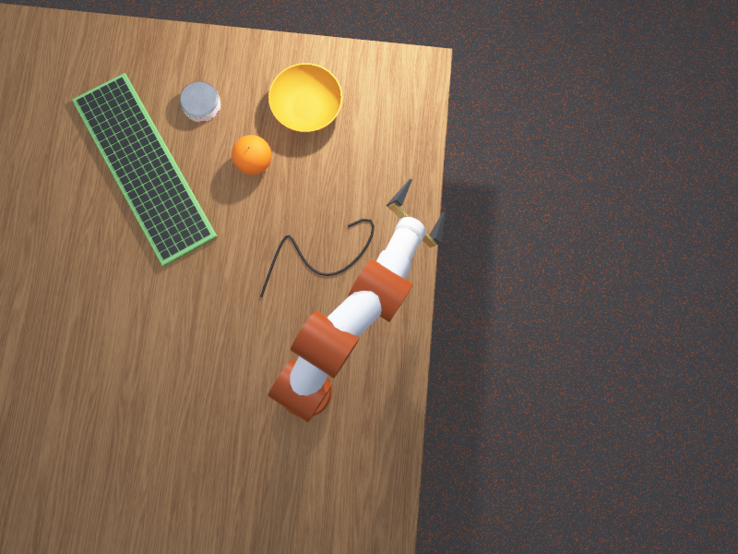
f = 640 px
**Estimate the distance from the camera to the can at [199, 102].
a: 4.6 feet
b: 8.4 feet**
a: 4.6 feet

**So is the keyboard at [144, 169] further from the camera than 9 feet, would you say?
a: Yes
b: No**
b: No

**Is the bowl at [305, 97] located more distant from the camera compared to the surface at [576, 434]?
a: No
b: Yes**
a: No

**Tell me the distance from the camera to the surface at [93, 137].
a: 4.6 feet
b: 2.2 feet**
a: 4.6 feet

